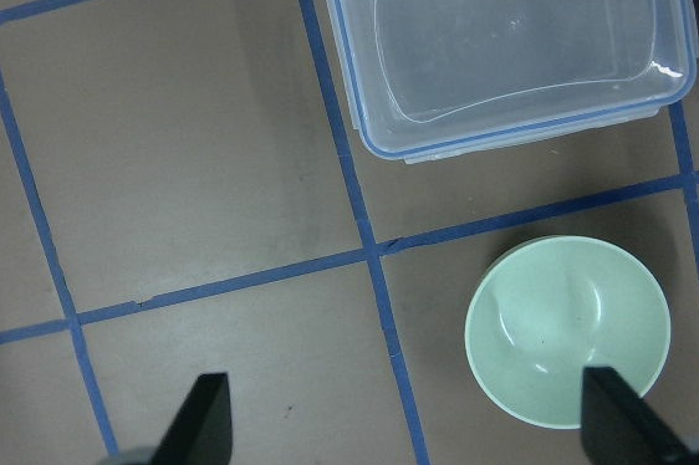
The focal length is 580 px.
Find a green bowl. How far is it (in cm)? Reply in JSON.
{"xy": [569, 303], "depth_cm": 43.6}
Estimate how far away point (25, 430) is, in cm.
47.8
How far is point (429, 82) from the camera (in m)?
0.359
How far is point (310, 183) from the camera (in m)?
0.437
